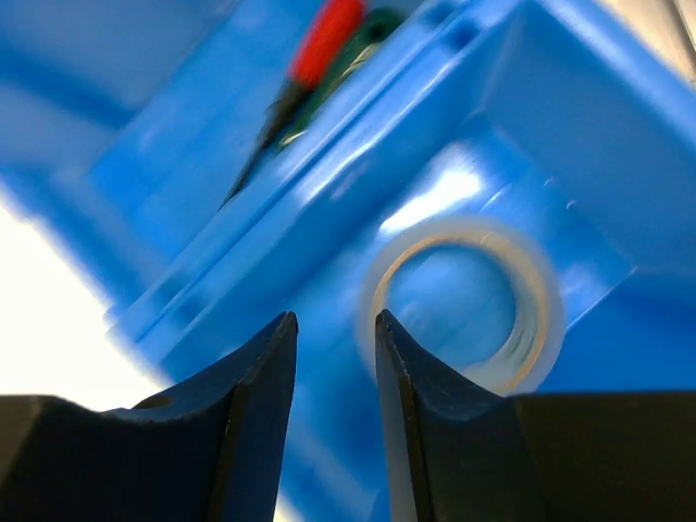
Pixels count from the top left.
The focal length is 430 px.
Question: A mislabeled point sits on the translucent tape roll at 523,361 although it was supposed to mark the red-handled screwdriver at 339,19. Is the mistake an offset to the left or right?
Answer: Right.

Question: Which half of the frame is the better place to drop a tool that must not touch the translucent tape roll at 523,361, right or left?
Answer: Left.

